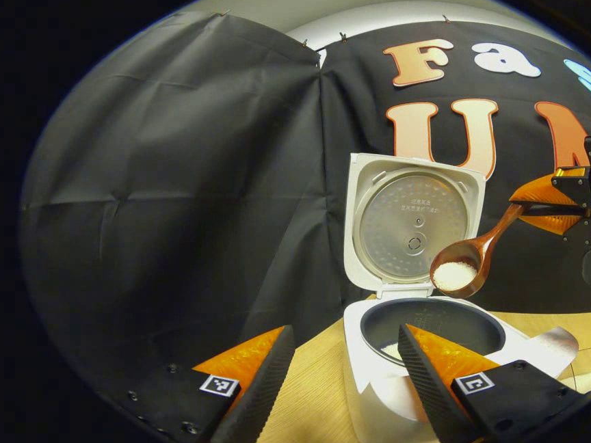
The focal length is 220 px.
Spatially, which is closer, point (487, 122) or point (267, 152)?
point (487, 122)

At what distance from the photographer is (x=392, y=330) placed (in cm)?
29.4

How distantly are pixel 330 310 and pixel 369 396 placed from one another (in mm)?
619

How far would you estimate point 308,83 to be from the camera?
776 mm

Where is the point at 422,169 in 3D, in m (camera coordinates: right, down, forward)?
(0.180, -0.090, 0.272)

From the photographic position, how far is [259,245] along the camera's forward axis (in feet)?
2.12

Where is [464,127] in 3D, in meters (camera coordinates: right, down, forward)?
(0.399, -0.285, 0.378)

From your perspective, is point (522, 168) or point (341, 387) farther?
point (522, 168)

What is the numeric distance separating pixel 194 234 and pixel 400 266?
481mm

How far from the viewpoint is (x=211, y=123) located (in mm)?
526

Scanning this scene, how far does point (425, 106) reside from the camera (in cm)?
46.0

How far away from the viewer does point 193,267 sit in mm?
520

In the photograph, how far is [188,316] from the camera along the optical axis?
49.5 cm

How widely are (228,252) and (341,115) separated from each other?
27.19 inches

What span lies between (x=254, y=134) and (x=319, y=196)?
320 millimetres

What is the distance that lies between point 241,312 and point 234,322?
0.142ft

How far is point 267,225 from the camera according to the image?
66.2 cm

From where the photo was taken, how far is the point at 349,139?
28.90 inches

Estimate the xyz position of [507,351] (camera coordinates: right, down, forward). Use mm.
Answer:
(201, 147, 98)

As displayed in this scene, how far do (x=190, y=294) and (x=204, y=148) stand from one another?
432 millimetres

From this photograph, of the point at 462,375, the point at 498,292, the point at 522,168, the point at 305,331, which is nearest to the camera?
the point at 462,375

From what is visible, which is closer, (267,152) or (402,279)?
(402,279)

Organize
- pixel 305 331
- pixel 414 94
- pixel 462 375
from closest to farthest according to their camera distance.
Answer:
pixel 462 375 → pixel 414 94 → pixel 305 331
